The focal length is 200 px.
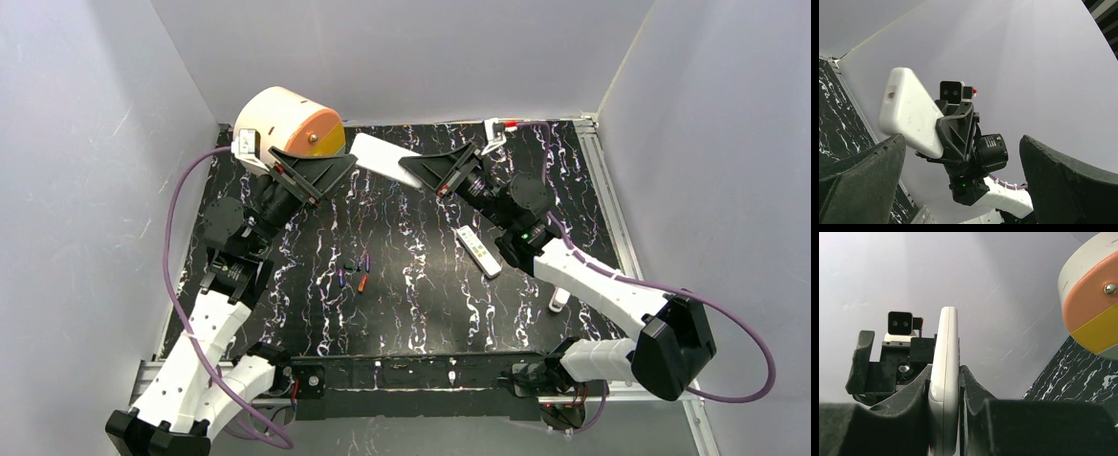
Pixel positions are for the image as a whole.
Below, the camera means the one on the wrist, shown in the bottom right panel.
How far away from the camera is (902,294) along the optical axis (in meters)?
0.691

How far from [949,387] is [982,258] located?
0.676 meters

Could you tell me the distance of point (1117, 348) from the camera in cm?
44.4

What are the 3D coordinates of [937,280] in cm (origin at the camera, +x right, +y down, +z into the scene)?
(-10.7, -22.0, 69.8)

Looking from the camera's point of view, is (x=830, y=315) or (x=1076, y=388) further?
(x=830, y=315)

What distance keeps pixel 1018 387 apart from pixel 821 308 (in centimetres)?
76.9

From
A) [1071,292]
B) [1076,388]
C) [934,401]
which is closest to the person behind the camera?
[934,401]

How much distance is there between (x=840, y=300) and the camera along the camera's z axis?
0.669 meters

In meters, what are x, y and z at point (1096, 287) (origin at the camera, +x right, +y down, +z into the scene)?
(0.237, -0.104, 0.387)

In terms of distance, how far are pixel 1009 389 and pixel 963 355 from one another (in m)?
0.226

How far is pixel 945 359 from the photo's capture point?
0.130 metres

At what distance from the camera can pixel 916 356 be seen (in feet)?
1.003

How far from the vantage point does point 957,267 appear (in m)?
0.699

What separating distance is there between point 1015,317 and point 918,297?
1.160 feet

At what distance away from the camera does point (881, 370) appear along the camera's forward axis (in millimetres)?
279

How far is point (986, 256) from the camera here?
70.5 cm

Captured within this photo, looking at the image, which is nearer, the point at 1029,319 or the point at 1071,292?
the point at 1071,292
